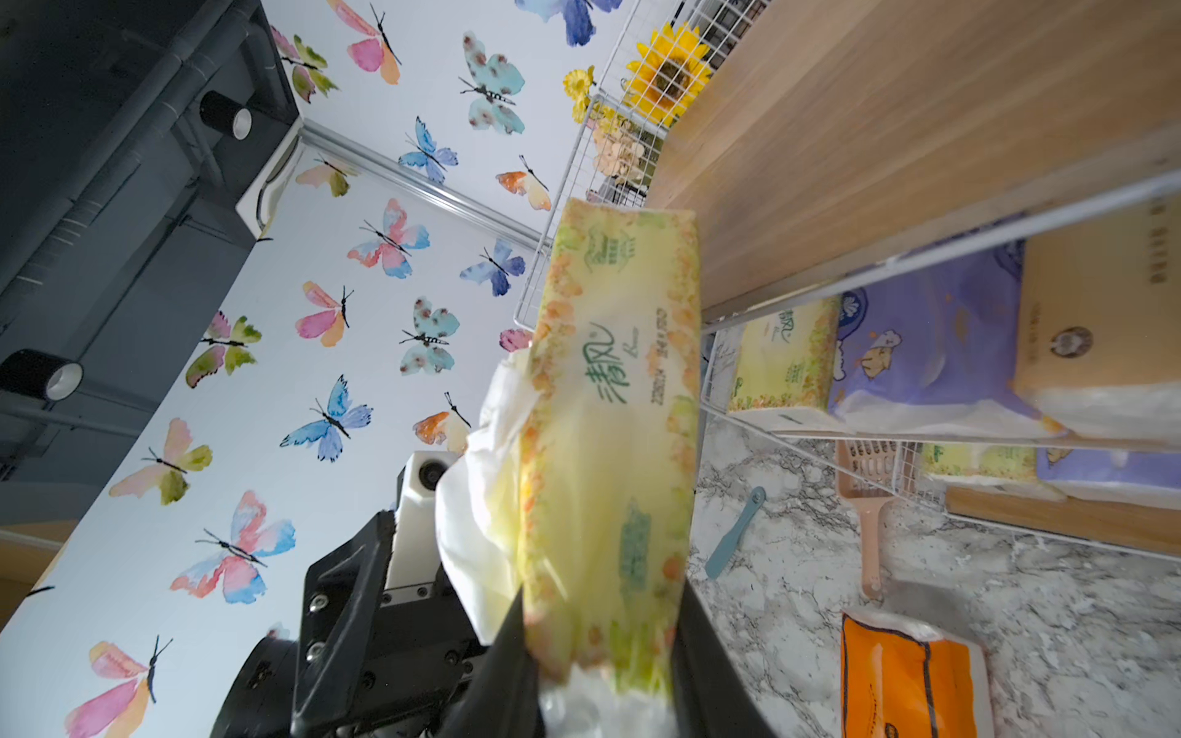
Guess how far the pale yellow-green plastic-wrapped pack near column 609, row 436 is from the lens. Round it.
Around 8 centimeters
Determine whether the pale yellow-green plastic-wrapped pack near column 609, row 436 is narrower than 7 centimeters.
Yes
